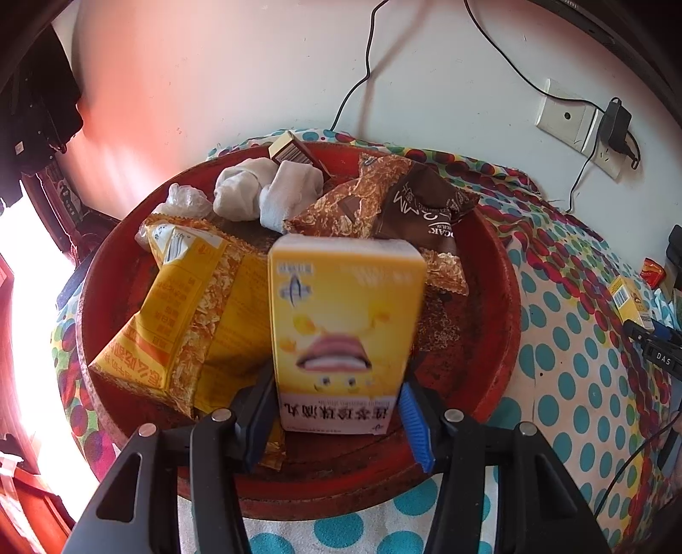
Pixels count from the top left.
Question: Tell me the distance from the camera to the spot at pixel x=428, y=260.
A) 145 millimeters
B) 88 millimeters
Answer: A

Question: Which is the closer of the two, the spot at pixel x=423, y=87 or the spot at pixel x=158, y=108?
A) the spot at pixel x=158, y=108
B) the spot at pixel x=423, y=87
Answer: B

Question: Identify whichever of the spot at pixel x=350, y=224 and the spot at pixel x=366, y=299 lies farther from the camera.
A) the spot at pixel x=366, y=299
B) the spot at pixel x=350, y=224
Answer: B

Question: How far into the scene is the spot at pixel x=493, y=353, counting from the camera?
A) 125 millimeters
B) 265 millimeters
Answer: A

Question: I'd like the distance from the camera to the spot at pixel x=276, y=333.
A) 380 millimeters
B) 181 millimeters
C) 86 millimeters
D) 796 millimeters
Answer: C

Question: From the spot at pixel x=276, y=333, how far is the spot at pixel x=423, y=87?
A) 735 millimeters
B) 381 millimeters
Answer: B

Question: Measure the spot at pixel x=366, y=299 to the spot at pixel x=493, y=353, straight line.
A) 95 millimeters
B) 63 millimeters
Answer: A

